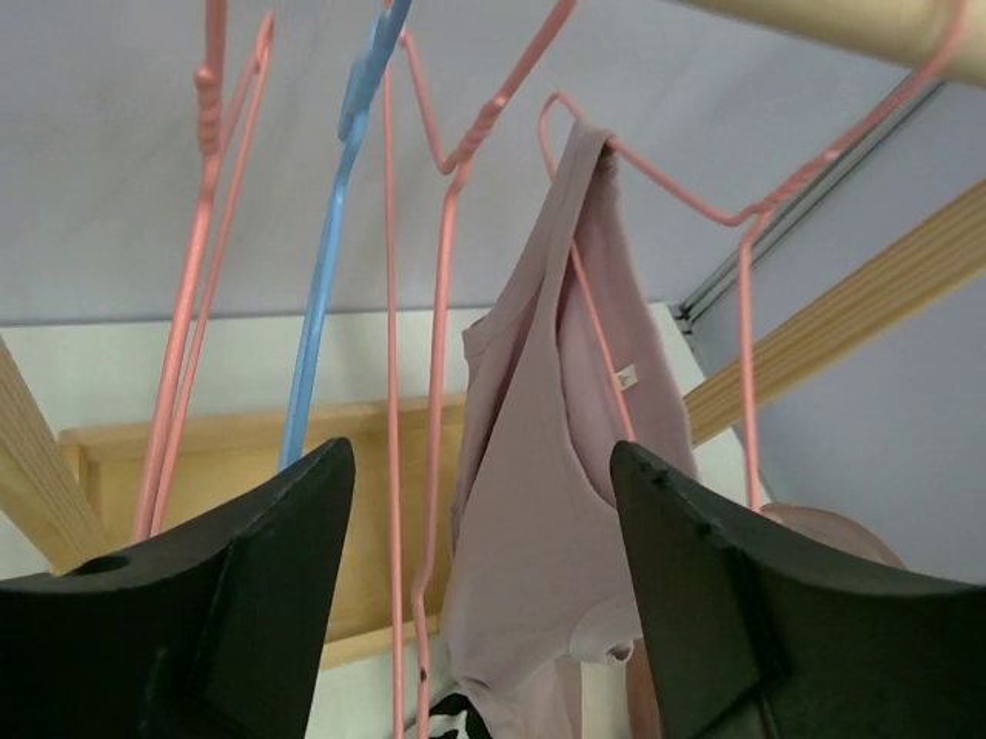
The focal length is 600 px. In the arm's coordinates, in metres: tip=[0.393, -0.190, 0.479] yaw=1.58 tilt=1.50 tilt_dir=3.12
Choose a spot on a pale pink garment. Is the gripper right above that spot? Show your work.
Pale pink garment: pixel (539, 596)
Where the gripper would land: (285, 697)
Error right in the image ≈ 0.134 m
Error up in the image ≈ 0.044 m
Image right, in the arm's axes = (cos(yaw), sin(yaw)) = (cos(1.58), sin(1.58)) = (-0.009, 1.000)
Image up, in the arm's axes = (-sin(yaw), cos(yaw)) = (-1.000, -0.009)
Move = error right × image right + error up × image up = 0.134 × (-0.009, 1.000) + 0.044 × (-1.000, -0.009) = (-0.045, 0.134) m
Goal = tip + move = (0.393, -0.190) + (-0.045, 0.134) = (0.348, -0.056) m
Length of the move = √((-0.045)² + 0.134²) = 0.141 m
Lined up (within 0.02 m)? 0.141 ≥ 0.02, so no
